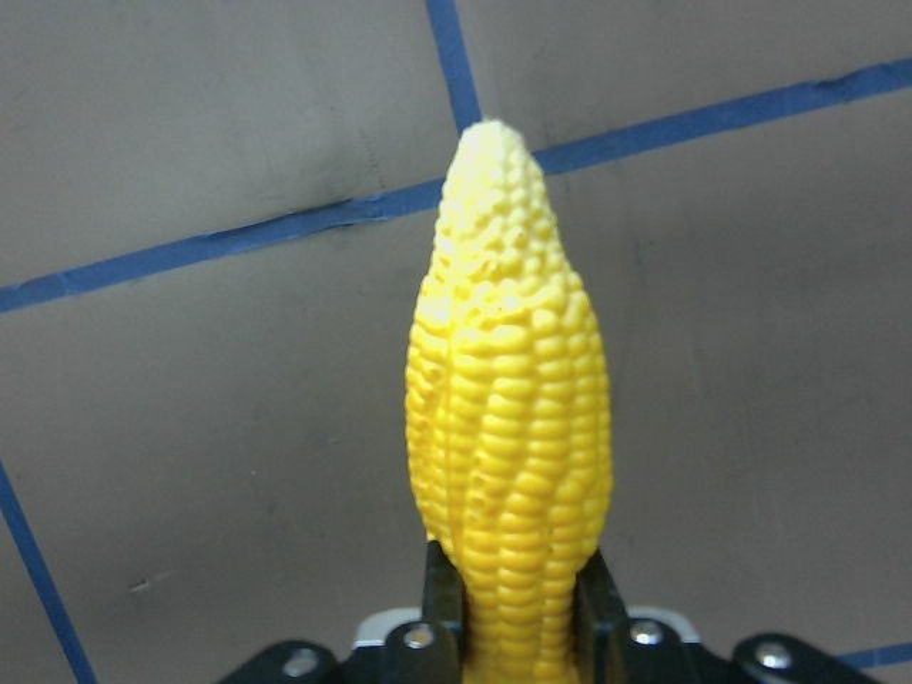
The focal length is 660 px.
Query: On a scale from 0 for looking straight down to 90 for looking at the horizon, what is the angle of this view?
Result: 14°
